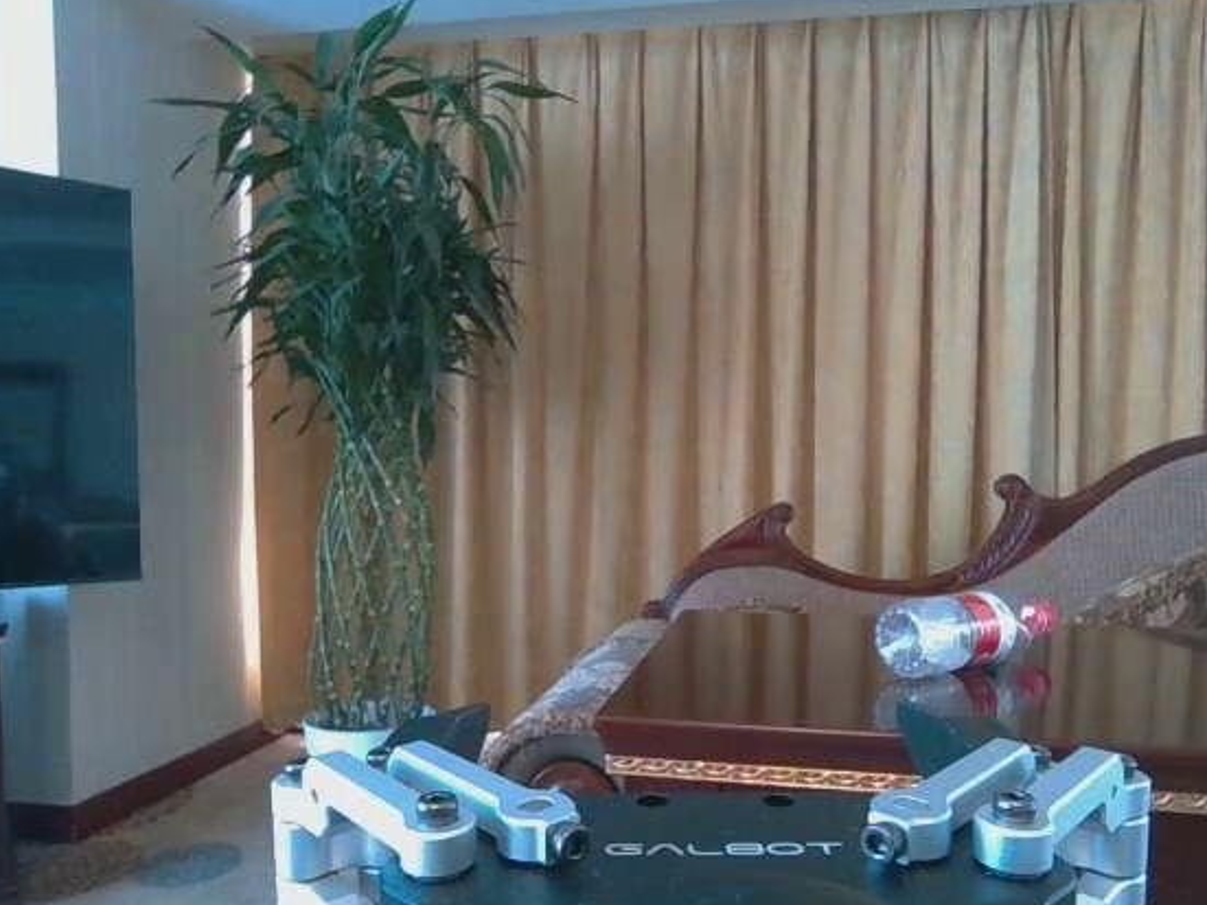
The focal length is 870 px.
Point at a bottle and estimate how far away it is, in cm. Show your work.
Location: (943, 634)
Edges: (959, 594), (971, 666)
Span in pixels = sqrt((971 - 959)^2 + (666 - 594)^2) = 73 px
True span ≈ 6.2 cm
Depth = focal length * true span / span in pixels = 870 * 6.2 / 73 = 73.9 cm
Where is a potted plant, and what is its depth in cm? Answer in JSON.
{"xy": [369, 268], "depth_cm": 202.6}
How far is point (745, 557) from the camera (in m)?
2.171
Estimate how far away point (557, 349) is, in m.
2.779
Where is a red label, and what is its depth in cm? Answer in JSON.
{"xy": [986, 623], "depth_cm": 72.5}
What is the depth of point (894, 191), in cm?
259.7
